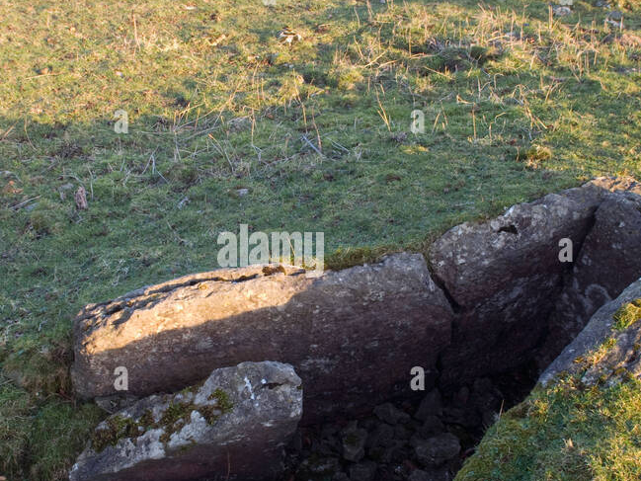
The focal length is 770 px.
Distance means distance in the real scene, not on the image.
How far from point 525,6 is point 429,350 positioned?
11285 millimetres

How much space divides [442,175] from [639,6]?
9441 mm

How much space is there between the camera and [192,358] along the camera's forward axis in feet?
21.0

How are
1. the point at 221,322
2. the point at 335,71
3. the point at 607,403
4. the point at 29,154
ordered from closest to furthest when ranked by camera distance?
the point at 607,403 < the point at 221,322 < the point at 29,154 < the point at 335,71

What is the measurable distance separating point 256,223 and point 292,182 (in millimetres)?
1122

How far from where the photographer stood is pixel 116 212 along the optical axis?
948 cm

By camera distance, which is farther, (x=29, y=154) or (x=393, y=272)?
(x=29, y=154)

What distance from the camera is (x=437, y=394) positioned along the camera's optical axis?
24.2 feet

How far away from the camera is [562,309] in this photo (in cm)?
772

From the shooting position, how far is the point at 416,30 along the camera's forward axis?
48.3ft

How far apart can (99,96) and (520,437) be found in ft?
30.7

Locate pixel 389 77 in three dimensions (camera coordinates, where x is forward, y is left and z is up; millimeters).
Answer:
(13104, -1124, 2682)

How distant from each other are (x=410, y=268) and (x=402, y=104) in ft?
17.8

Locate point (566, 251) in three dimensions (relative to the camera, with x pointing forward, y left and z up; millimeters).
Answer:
(7662, -2378, -119)

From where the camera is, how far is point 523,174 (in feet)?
29.6

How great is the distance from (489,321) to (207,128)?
5.67 metres

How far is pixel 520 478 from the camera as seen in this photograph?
5060 mm

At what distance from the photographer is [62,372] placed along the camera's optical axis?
21.7 feet

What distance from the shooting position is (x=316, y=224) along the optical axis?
28.0 feet

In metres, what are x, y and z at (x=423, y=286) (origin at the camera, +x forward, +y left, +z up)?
(7.07, -0.93, -0.43)

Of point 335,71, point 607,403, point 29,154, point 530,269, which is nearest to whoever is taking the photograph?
point 607,403

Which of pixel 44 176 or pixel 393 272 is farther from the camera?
pixel 44 176
